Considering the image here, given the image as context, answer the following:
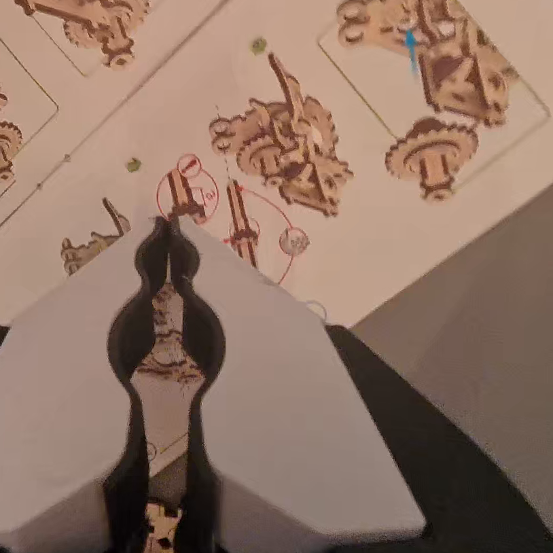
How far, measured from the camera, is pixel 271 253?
147 mm

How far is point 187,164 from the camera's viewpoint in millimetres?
143

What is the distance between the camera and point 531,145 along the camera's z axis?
0.149m

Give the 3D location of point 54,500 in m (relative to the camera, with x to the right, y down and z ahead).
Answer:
(-0.027, 0.027, 0.062)

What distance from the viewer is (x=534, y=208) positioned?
15.4cm

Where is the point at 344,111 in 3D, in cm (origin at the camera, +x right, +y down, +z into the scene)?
(1.5, -4.1, 14.2)

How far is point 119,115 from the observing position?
14.1 centimetres

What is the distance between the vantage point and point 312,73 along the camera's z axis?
0.459 feet

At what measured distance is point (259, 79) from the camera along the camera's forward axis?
0.140 metres

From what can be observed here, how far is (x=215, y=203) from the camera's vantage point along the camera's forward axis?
146 millimetres

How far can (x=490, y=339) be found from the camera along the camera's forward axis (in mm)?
162
